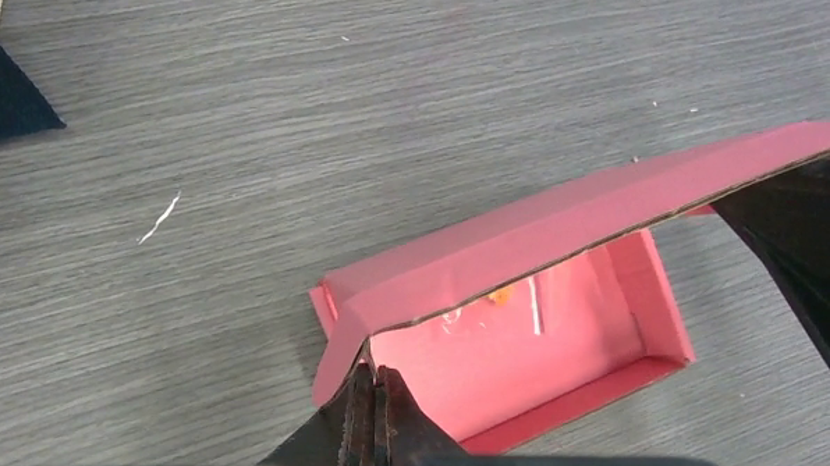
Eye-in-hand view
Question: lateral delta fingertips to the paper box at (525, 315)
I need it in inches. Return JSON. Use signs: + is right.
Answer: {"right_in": 2.5}

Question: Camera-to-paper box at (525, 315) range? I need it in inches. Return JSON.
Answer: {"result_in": 9.2}

